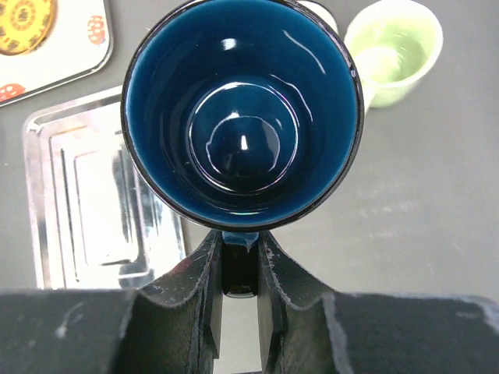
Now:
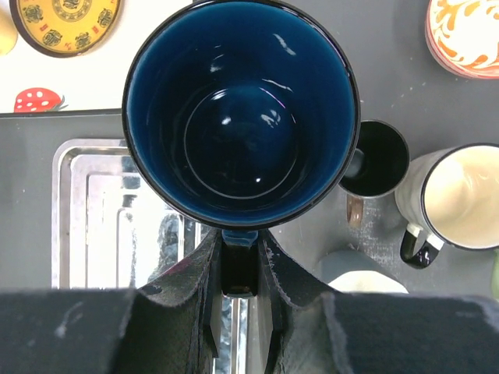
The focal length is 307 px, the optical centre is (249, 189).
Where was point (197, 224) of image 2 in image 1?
hidden
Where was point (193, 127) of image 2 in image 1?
moved
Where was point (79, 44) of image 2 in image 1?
[31, 43]
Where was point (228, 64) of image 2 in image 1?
moved
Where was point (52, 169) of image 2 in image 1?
[24, 140]
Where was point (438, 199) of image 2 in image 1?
hidden
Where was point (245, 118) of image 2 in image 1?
moved
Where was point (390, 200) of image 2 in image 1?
hidden
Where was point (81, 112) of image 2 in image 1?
[40, 93]
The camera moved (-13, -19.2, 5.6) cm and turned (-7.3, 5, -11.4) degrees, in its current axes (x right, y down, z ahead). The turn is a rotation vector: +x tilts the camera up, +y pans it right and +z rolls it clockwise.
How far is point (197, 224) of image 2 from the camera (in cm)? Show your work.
In image 1: hidden, so can't triangulate
Depth ~ 37.2 cm
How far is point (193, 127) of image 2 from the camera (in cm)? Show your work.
In image 1: it moved, so can't triangulate
Depth ~ 15.3 cm
